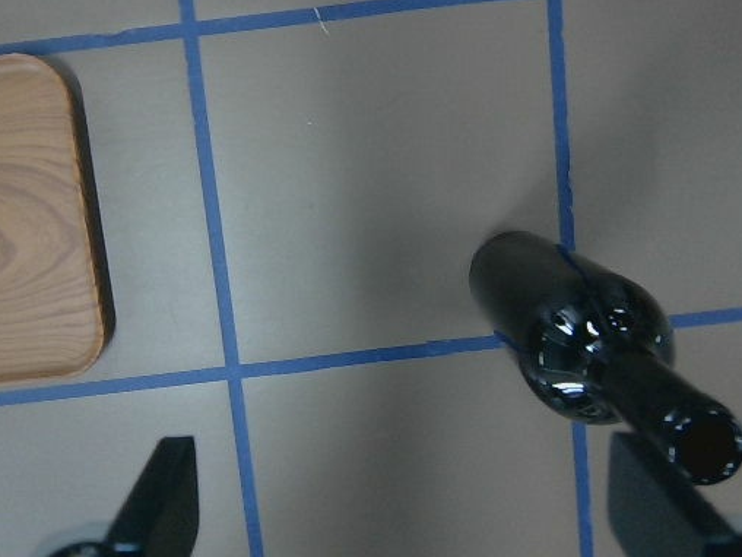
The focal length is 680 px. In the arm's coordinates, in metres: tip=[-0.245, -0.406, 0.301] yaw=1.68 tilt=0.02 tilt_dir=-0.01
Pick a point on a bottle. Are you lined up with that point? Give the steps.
Bottle: at (590, 338)
Going straight down, the gripper lands at: (365, 233)
Gap right in the image ≈ 0.096 m
Gap up in the image ≈ -0.020 m
Image right, in the arm's axes = (cos(yaw), sin(yaw)) = (cos(1.68), sin(1.68)) = (-0.109, 0.994)
Image up, in the arm's axes = (-sin(yaw), cos(yaw)) = (-0.994, -0.109)
Move = gap right × image right + gap up × image up = 0.096 × (-0.109, 0.994) + (-0.020) × (-0.994, -0.109) = (0.009, 0.098) m
New position = tip + move = (-0.245, -0.406) + (0.009, 0.098) = (-0.236, -0.308) m
Length of the move = √(0.009² + 0.098²) = 0.098 m
Lined up (within 0.02 m)? 0.098 ≥ 0.02, so no
